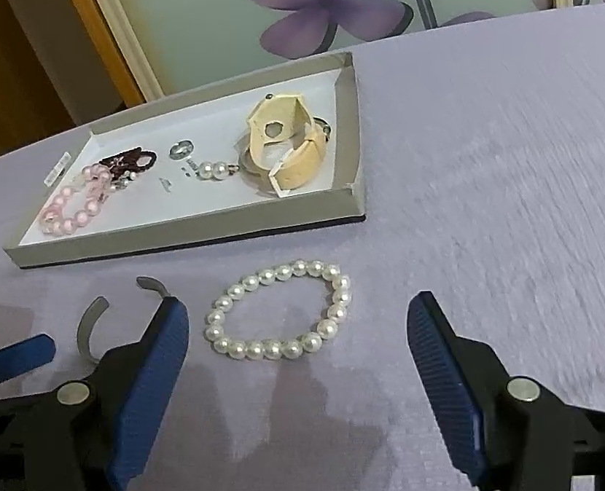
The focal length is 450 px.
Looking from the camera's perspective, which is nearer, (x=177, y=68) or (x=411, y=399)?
(x=411, y=399)

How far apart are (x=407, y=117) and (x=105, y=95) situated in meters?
2.454

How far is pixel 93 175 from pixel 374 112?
0.864ft

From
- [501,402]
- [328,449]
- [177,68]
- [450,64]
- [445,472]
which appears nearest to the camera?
[501,402]

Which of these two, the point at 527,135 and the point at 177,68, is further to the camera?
the point at 177,68

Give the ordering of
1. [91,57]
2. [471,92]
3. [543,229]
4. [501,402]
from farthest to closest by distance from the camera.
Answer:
[91,57]
[471,92]
[543,229]
[501,402]

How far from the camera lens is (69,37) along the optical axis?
1.955 m

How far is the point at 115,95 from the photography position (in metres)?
2.425

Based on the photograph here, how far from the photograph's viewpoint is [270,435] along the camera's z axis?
18.5 centimetres

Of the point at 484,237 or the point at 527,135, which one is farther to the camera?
the point at 527,135

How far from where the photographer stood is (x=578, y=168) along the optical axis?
0.230 m

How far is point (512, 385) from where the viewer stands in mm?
79

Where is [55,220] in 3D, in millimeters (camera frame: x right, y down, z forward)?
(-215, -17, 350)

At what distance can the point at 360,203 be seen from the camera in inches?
9.78

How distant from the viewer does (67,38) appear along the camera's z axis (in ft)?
6.370

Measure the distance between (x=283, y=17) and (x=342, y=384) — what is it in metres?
0.705

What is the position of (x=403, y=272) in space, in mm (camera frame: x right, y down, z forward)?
(51, 14, 225)

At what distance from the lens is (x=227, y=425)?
194 millimetres

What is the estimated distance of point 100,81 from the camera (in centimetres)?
226.2

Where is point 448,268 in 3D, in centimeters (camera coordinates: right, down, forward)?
(7.3, 1.3, 21.8)

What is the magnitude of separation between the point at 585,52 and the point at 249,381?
1.216 feet

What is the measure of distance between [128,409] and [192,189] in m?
0.272

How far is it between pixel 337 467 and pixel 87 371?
0.157m
